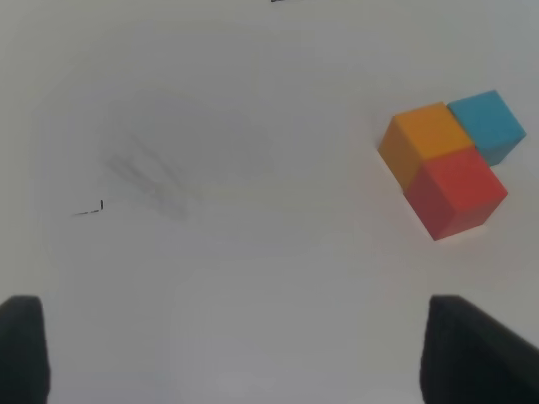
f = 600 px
what depth is the blue matte cube located at 484,114 at
(in metres) Leave out the unit. 0.388
From this vantage point, how far off is the orange block located at 426,133? (in metres) Leave out the unit. 0.385
open gripper how much for the red cube located at 455,191? (in metres) Leave out the unit. 0.052
